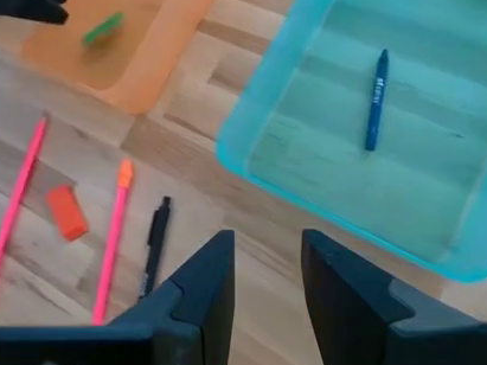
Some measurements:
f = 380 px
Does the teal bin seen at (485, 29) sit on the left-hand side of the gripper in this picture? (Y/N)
N

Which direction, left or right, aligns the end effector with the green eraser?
Going by the photo, left.

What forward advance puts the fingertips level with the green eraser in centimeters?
32.0 centimeters or so.

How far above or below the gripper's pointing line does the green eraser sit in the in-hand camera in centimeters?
Go 7.1 centimeters up.

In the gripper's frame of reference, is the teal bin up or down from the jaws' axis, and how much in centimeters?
The teal bin is 6.2 centimeters up.

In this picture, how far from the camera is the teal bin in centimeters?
Roughly 31.8 centimeters.

